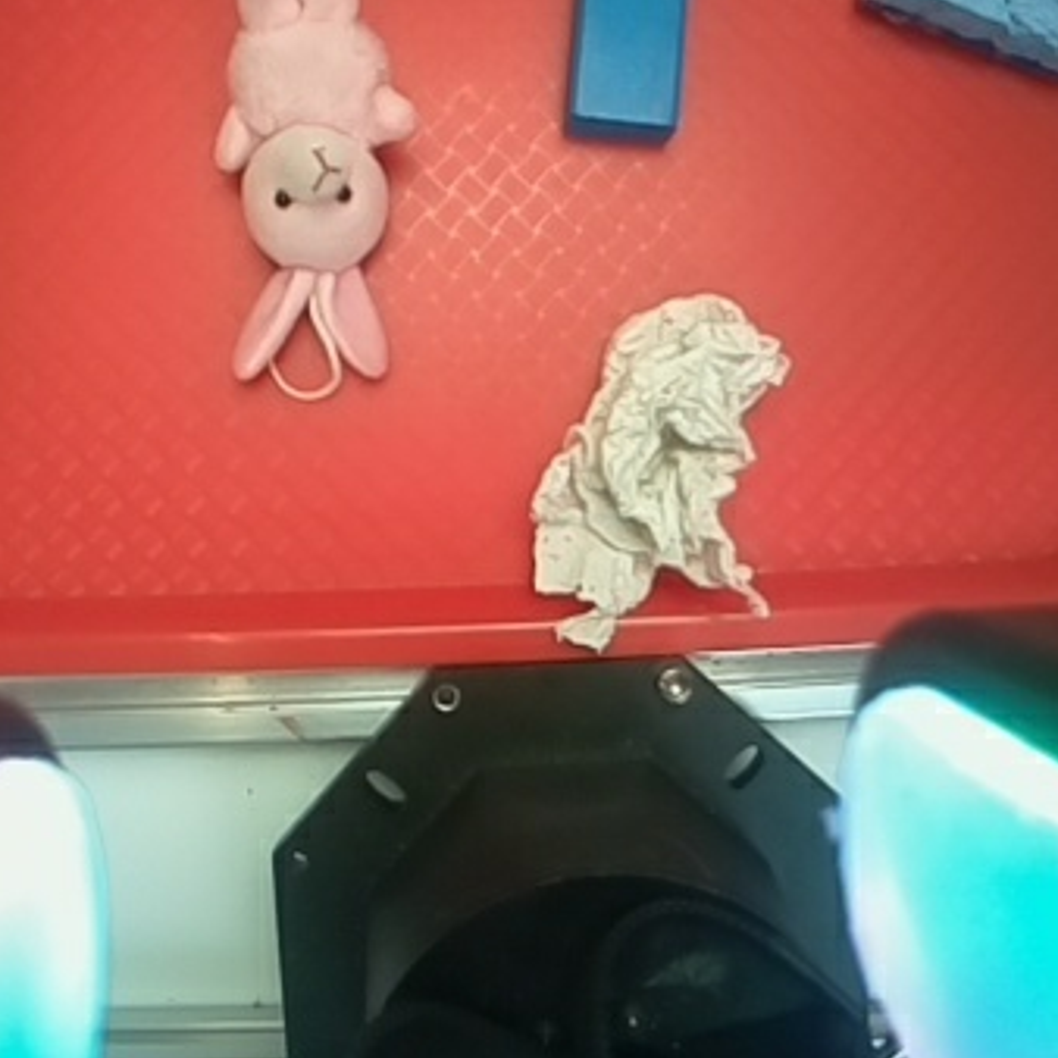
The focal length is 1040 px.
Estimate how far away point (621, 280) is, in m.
0.283
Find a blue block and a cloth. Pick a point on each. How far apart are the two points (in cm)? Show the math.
Blue block: pixel (630, 23), depth ≈ 27.2 cm
Cloth: pixel (665, 471), depth ≈ 25.4 cm
Difference in the image plane ≈ 11.8 cm
Depth difference = 27.2 − 25.4 = 1.8 cm
Straight-line distance = √(difference in the image plane² + depth difference²) = √(11.8² + 1.8²) = 11.9 cm
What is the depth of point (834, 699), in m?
0.280
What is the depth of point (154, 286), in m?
0.280
